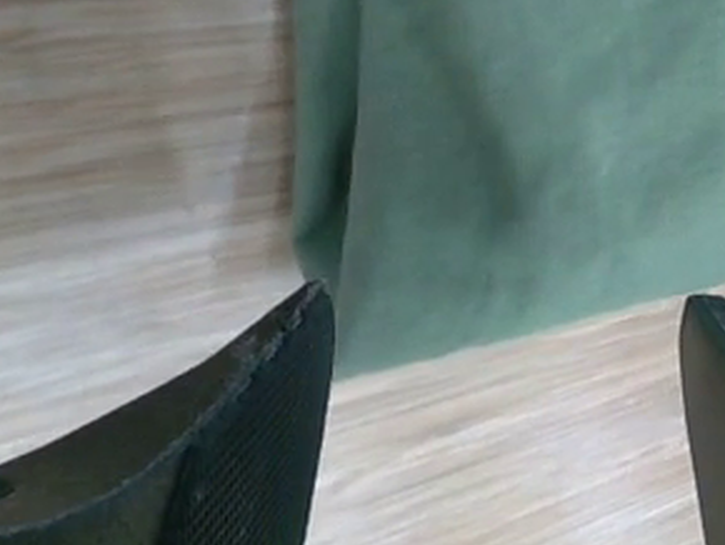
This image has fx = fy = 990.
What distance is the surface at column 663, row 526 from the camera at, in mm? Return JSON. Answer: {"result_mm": 283}
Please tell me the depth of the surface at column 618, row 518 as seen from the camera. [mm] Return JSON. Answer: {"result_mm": 271}
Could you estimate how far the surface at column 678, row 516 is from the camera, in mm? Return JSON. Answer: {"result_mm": 285}
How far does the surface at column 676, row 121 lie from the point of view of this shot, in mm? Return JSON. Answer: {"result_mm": 177}
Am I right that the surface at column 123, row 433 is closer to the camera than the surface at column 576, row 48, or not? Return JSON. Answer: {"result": true}
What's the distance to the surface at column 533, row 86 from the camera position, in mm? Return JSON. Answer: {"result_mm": 164}
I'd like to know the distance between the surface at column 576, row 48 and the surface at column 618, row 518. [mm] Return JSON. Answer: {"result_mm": 155}
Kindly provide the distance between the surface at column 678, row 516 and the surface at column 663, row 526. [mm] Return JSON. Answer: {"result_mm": 6}
